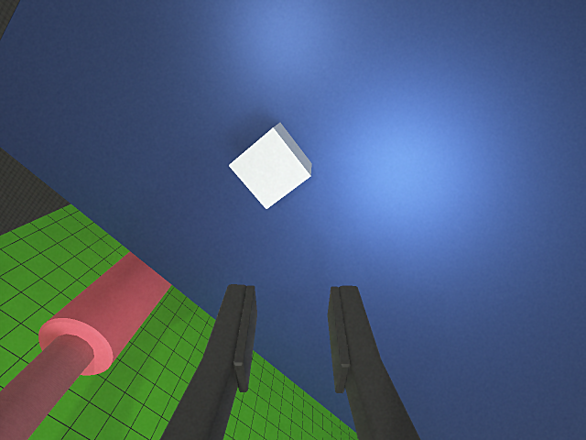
The cube at pixel <272, 166> has a depth from the camera of 22.4 centimetres.
The Euclidean distance from the spot at pixel <249, 89> to the cube at pixel <272, 166> measures 7.4 centimetres.
Of the spot at pixel <285, 243> and the spot at pixel <323, 353>, the shallower in depth is the spot at pixel <285, 243>.
As the crow flies, the spot at pixel <1, 79> to the spot at pixel <285, 243> is 28.7 centimetres.
The spot at pixel <249, 89> lies at roughly 24.5 centimetres from the camera.
The distance between the camera and the spot at pixel <1, 79> comes out to 25.7 centimetres.
The segment joining the spot at pixel <315, 12> and the spot at pixel <323, 353> has a length of 33.9 centimetres.
Measured from the camera, the spot at pixel <333, 211> is 28.2 centimetres away.
